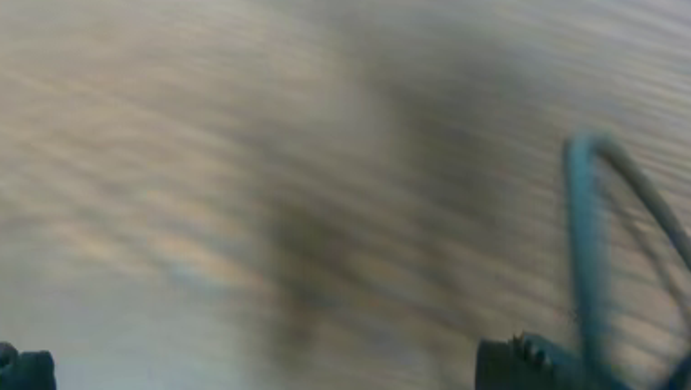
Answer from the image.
Seen from the camera, the surface at (370, 131) lies at a depth of 27.1 centimetres.
Seen from the camera, the surface at (367, 169) lies at a depth of 26.5 centimetres.
The camera sees the surface at (421, 140) at a depth of 27.3 centimetres.
The surface at (615, 131) lies at roughly 28.6 centimetres from the camera.
Comparing the surface at (347, 289) with the surface at (621, 97), the object at greater depth is the surface at (621, 97).
The depth at the surface at (131, 129) is 25.6 centimetres.
The direct distance between the surface at (421, 140) and the surface at (615, 131) works out to 9.0 centimetres.
